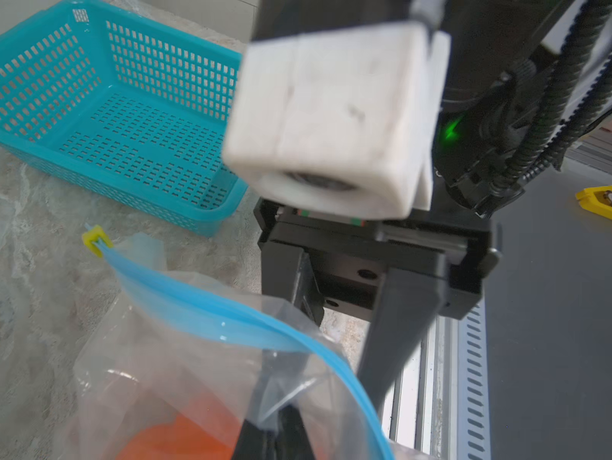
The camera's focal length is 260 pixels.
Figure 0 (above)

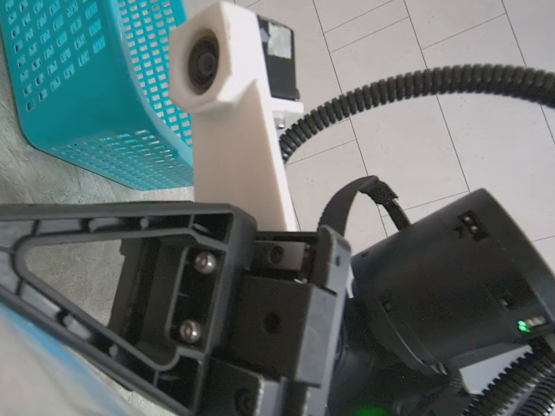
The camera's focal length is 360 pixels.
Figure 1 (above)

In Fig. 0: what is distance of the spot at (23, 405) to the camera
20.9 centimeters or so.
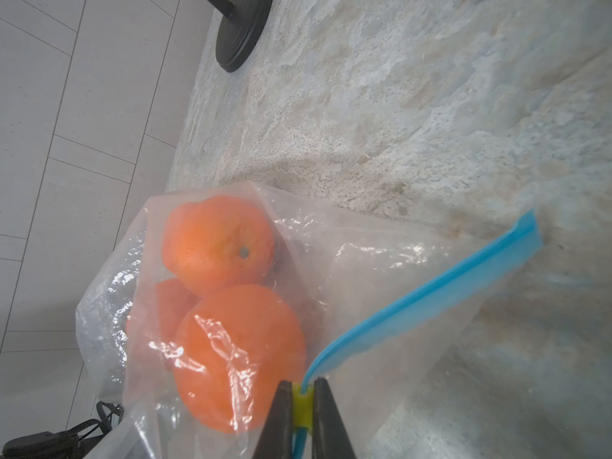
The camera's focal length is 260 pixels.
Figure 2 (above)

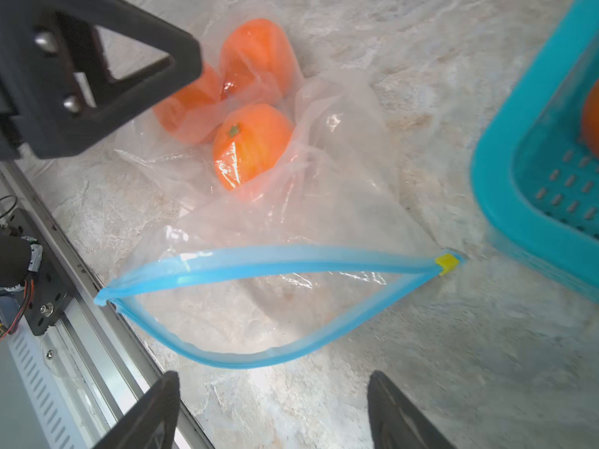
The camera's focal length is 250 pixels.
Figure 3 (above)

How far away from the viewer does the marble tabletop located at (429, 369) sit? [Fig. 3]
It's 19.0 centimeters away.
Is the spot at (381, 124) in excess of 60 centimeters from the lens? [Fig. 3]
no
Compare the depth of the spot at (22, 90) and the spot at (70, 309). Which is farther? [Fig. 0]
The spot at (22, 90) is more distant.
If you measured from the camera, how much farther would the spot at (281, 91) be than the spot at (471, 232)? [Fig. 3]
4.4 centimeters behind.
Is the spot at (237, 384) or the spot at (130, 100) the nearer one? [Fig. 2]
Looks like the spot at (237, 384).
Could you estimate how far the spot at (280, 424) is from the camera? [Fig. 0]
It's roughly 6.7 centimeters from the lens.
